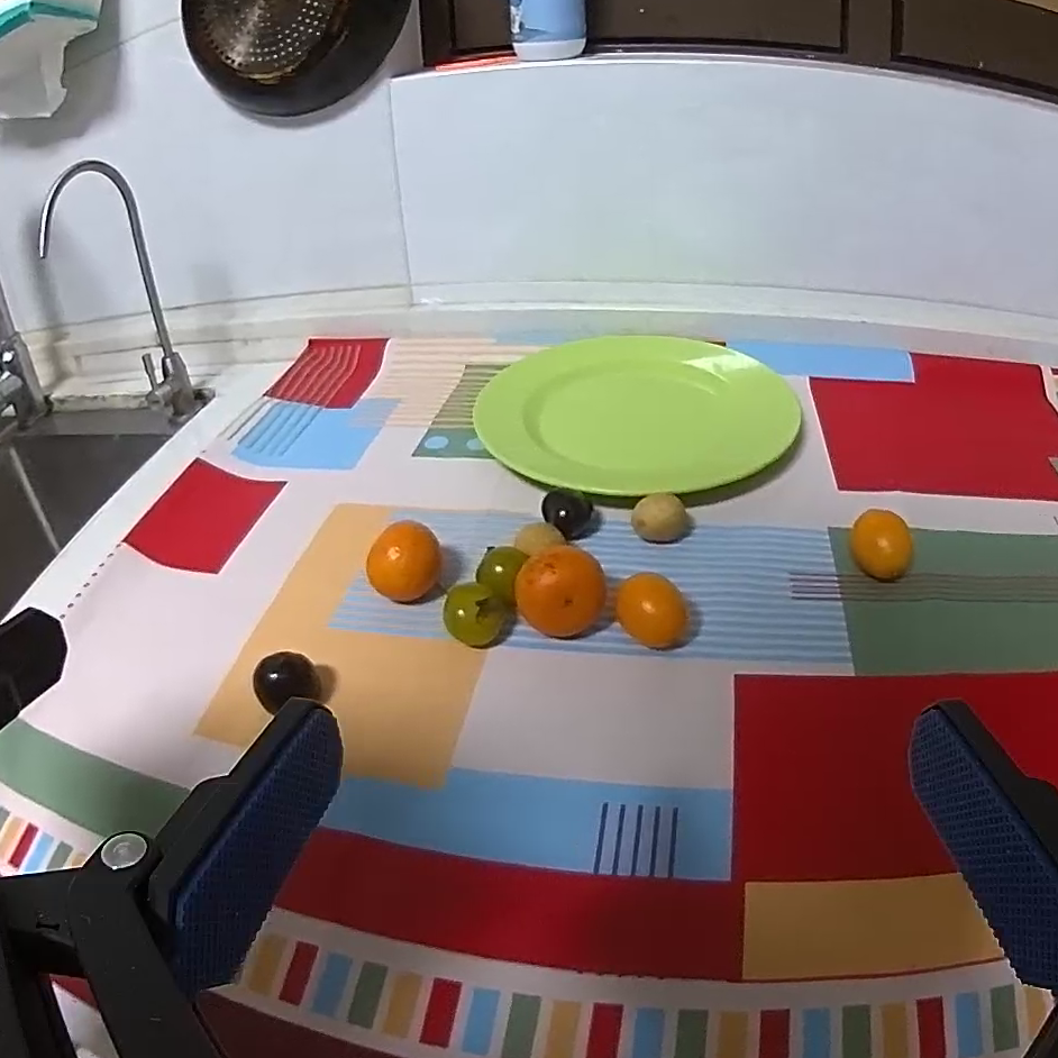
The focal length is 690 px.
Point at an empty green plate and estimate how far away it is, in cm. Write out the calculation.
Pixel: (635, 413)
Edge pixels: (473, 417), (803, 417)
Span in the image = 803 - 473 = 330 px
Actual span ≈ 21.8 cm
Depth = focal length × actual span / span in the image = 690 × 21.8 / 330 = 45.6 cm
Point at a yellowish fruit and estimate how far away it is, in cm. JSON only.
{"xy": [659, 518], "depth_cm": 36.1}
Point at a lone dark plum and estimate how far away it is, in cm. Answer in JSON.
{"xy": [283, 676], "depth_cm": 26.5}
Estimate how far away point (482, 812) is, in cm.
24.0
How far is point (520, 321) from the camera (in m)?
0.563
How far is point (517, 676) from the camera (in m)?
0.297
